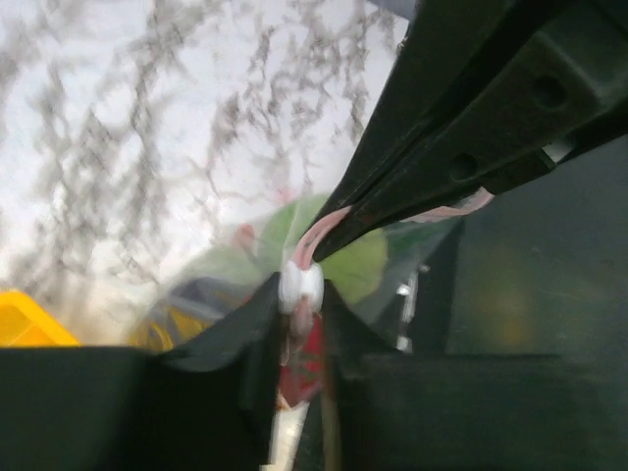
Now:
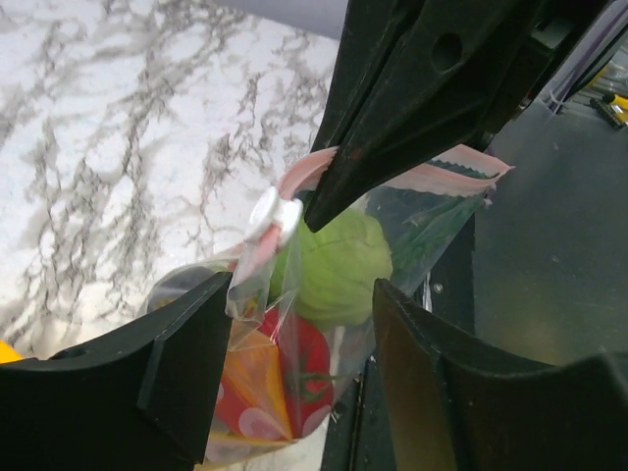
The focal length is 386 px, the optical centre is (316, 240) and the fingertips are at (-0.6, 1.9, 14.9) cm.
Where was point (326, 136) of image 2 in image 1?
[342, 196]
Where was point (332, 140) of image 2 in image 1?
[347, 200]
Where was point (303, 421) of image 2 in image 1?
[300, 393]
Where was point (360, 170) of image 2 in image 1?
[368, 228]
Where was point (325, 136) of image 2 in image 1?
[341, 196]
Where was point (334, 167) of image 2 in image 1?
[345, 222]
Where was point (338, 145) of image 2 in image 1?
[351, 205]
